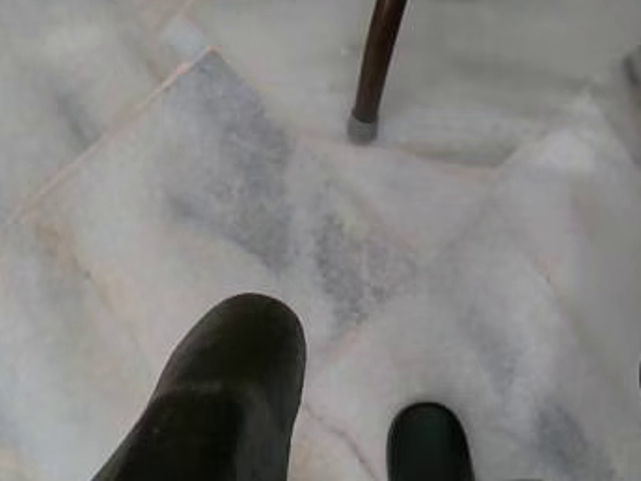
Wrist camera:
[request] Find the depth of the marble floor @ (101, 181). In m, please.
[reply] 0.673 meters
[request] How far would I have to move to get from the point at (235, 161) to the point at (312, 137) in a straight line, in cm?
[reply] 6.7 centimeters
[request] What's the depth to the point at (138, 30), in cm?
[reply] 68.8 centimeters
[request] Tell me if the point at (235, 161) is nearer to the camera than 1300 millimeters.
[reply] Yes
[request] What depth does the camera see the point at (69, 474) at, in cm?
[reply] 64.0 centimeters
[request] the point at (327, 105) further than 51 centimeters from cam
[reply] Yes
